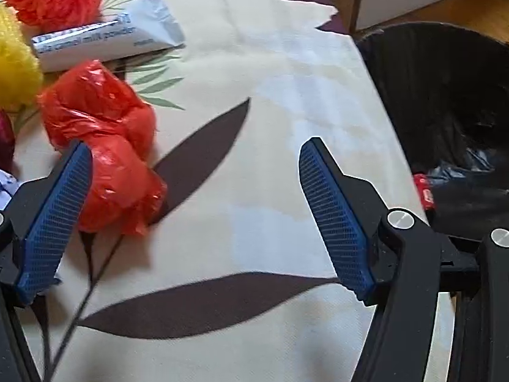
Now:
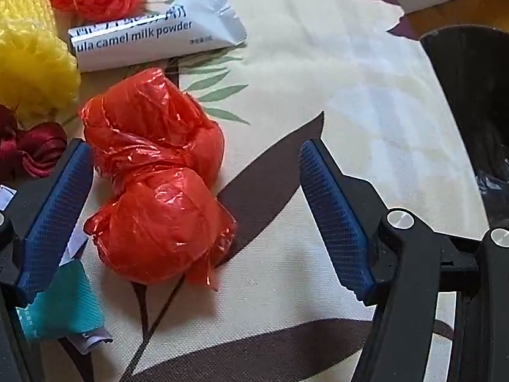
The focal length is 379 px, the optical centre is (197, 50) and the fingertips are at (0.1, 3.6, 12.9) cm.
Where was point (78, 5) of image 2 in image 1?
[42, 19]
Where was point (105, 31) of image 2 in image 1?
[62, 37]
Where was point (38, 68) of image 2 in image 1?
[8, 68]
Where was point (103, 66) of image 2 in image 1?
[62, 66]
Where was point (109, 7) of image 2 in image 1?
[68, 19]
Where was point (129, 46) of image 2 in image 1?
[82, 49]
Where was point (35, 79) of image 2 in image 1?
[5, 79]
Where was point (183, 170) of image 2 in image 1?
[115, 137]
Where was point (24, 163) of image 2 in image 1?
out of view
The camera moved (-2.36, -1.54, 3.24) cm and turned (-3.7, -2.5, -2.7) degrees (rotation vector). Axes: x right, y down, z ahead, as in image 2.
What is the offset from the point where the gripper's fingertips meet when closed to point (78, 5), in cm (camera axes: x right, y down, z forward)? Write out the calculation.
In image 1: (42, 19)
Lens distortion: too large to triangulate
Depth by eye ≈ 20.8 cm
Right of the camera ≈ -6.8 cm
Down from the camera ≈ -2.6 cm
From the fingertips = (right, down, depth) − fingertips = (-6.8, -2.6, 20.8) − (0.1, 3.6, 12.9) = (-6.9, -6.2, 7.9) cm
If I closed now, would that point be between the fingertips? no
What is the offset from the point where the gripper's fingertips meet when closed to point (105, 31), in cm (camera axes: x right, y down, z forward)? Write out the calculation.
In image 1: (62, 37)
Lens distortion: too large to triangulate
Depth by eye ≈ 17.3 cm
Right of the camera = (x − centre x) × depth / focal length = (105 − 197) × 17.3 / 379 = -4.2 cm
Down from the camera = (y − centre y) × depth / focal length = (31 − 50) × 17.3 / 379 = -0.9 cm
From the fingertips = (right, down, depth) − fingertips = (-4.2, -0.9, 17.3) − (0.1, 3.6, 12.9) = (-4.3, -4.5, 4.4) cm
If I closed now, would that point be between the fingertips? no
